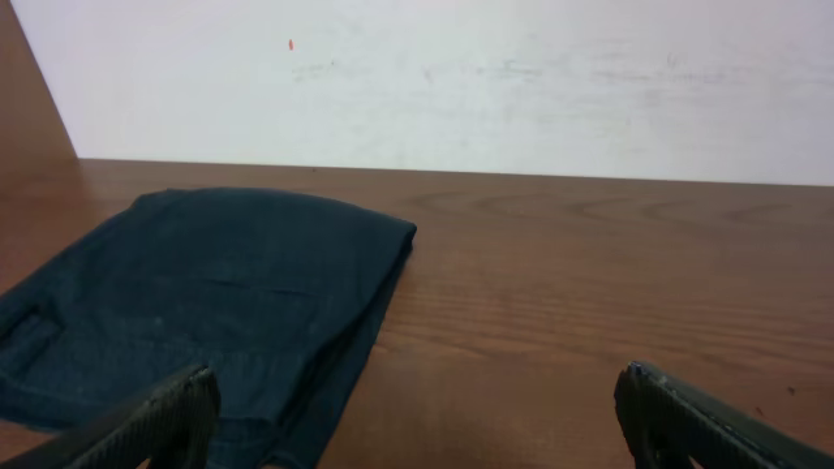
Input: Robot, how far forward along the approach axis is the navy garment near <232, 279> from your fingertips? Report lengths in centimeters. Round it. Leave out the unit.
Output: 20
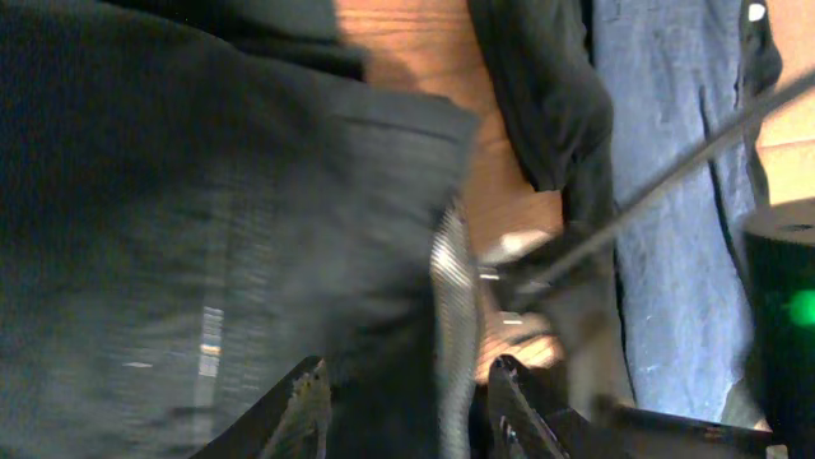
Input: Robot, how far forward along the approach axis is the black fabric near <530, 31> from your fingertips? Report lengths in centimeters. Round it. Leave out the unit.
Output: 23
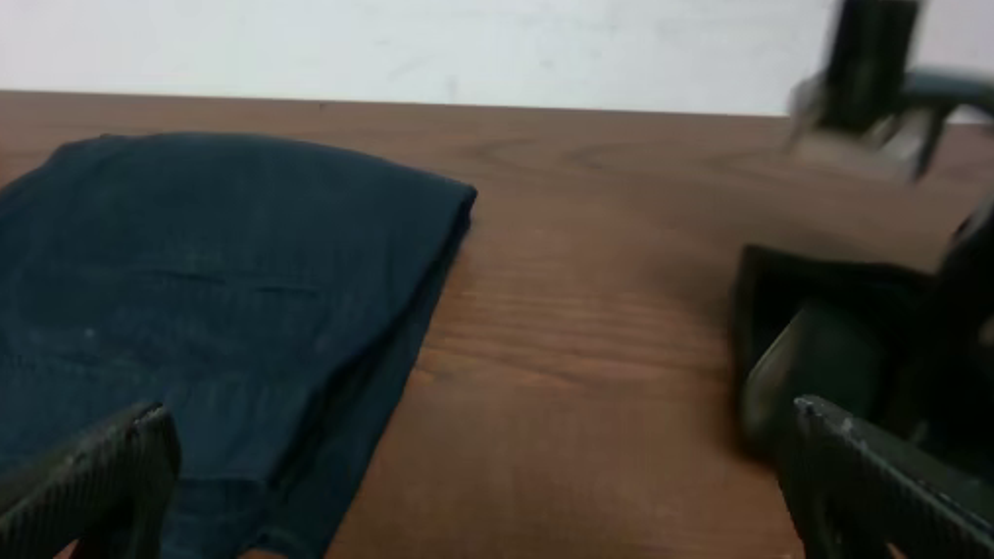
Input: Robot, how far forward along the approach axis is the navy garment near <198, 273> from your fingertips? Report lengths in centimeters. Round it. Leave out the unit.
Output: 20
